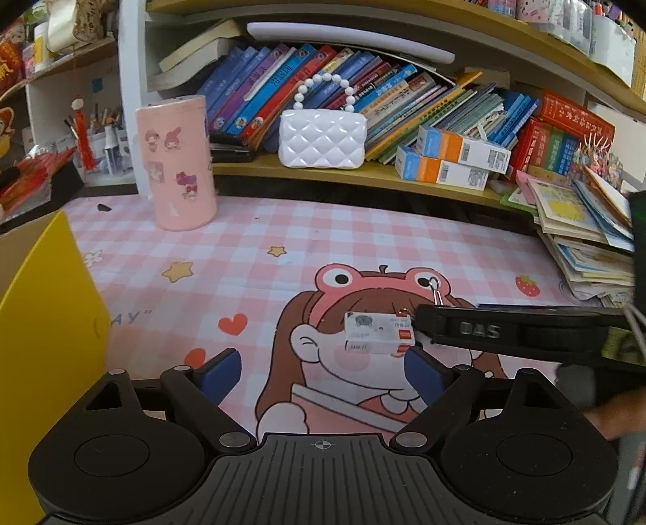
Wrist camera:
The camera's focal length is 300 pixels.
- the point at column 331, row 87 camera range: 38 centimeters.
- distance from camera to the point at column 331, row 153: 41 centimeters.
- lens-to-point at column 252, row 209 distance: 40 centimeters.
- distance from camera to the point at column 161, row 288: 27 centimeters.
